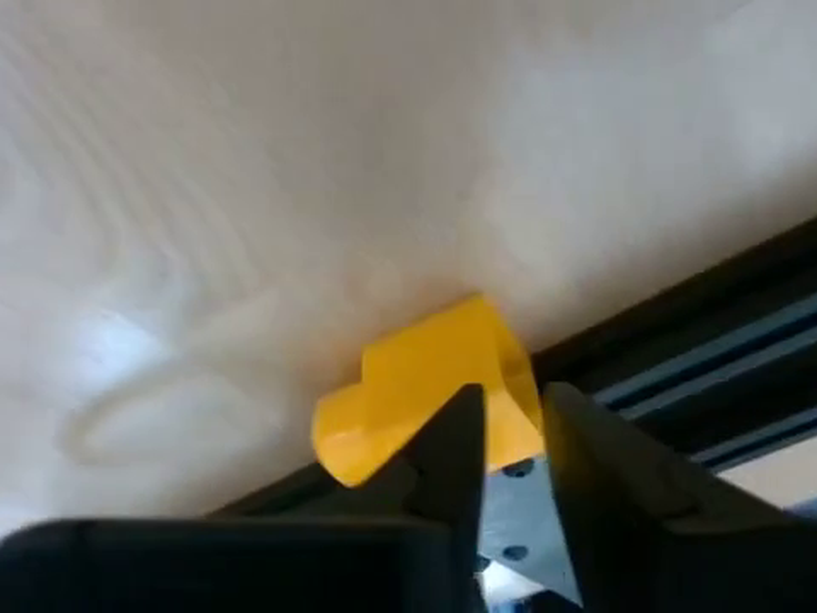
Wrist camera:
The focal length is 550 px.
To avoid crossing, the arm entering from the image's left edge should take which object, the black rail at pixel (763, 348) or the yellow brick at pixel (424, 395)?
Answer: the yellow brick
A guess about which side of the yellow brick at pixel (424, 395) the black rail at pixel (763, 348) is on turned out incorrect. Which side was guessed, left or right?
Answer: left
